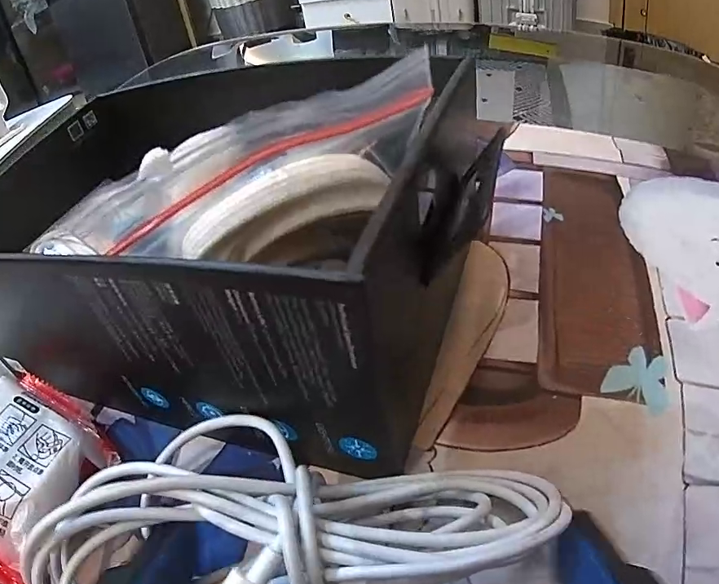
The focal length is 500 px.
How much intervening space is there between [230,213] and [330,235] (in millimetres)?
23

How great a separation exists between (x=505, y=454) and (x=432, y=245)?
61 mm

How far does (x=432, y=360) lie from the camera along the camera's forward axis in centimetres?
14.5

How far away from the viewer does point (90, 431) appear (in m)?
0.13

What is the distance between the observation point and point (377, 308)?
0.09 m

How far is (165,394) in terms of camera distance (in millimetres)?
130

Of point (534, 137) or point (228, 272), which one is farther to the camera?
point (534, 137)

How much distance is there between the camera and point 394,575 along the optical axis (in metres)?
0.08

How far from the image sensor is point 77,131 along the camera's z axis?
0.19 meters

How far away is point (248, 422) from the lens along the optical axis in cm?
12.0

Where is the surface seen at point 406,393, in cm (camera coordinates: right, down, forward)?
(1.1, 2.4, 11.5)

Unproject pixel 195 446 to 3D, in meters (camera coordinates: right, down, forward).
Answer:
(-0.052, 0.046, 0.144)

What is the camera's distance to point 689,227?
7.62 inches

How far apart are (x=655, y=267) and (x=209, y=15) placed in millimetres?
2423

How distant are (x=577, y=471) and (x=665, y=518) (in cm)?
2.9

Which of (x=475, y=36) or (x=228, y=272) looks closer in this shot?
(x=228, y=272)

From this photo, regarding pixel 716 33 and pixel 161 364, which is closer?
pixel 161 364
